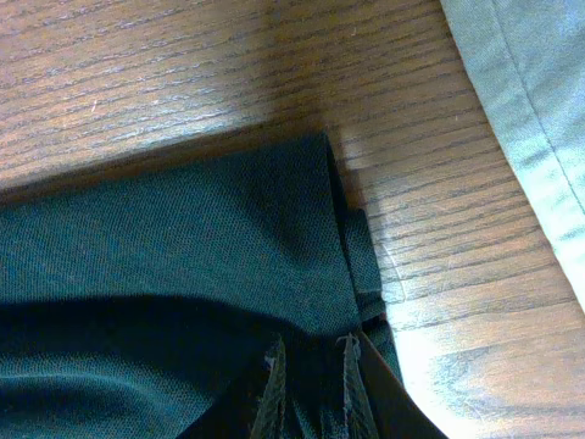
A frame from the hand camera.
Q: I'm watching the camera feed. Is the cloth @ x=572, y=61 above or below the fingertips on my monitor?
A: above
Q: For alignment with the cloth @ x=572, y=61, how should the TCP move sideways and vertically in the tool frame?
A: right by 2.8 inches; up by 2.6 inches
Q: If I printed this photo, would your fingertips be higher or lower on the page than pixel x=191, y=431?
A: higher
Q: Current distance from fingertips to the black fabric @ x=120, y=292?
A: approximately 3.1 inches
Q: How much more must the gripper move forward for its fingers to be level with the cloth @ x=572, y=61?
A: approximately 1.8 inches
